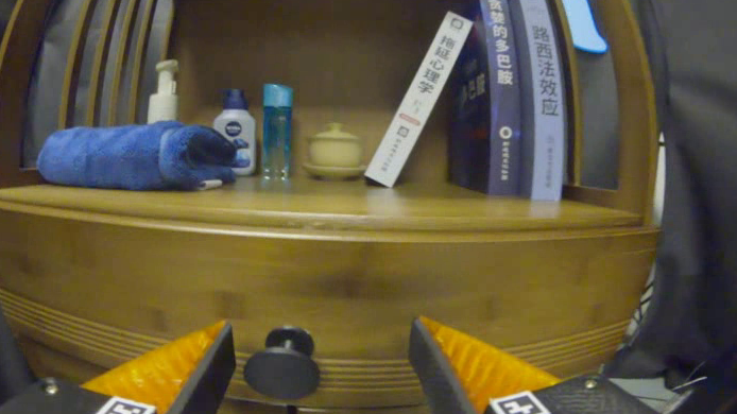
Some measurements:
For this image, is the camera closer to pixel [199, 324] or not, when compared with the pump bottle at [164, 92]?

Yes.

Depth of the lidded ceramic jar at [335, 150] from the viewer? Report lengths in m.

0.423 m.

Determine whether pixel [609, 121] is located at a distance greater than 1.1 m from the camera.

No.

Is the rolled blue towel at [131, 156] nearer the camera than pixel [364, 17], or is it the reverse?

The rolled blue towel at [131, 156].

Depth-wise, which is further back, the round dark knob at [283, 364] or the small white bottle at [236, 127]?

The small white bottle.

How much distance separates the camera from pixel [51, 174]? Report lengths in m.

0.212 m.

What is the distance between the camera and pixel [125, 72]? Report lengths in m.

0.346 m.

